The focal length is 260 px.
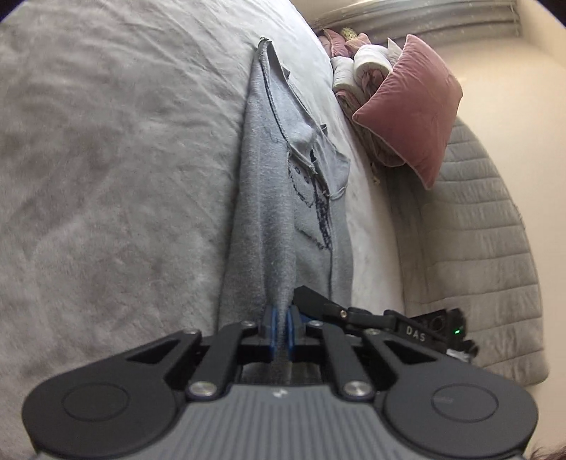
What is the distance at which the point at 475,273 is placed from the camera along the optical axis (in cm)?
81.2

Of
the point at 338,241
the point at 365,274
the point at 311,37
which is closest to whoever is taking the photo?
the point at 338,241

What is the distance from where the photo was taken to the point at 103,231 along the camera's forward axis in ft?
0.360

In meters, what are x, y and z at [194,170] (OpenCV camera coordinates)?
(-0.061, -0.056, 0.174)

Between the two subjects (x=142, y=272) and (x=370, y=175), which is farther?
(x=370, y=175)

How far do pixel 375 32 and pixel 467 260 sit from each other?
209.1 centimetres

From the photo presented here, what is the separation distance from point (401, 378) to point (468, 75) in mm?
2415

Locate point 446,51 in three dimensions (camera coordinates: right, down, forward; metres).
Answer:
(1.562, -1.862, 1.573)

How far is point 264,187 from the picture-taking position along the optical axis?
0.741 ft

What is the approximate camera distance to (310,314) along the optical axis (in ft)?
0.544

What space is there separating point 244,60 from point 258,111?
0.100 m

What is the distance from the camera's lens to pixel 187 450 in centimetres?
4.0

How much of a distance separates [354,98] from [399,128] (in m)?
0.240

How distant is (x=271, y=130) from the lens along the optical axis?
0.956 ft

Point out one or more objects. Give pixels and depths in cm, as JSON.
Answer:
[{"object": "grey sweater", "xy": [262, 219], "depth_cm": 20.5}]

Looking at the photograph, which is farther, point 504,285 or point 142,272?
point 504,285

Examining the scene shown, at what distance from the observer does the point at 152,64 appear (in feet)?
0.494

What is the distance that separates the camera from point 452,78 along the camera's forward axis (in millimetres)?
807
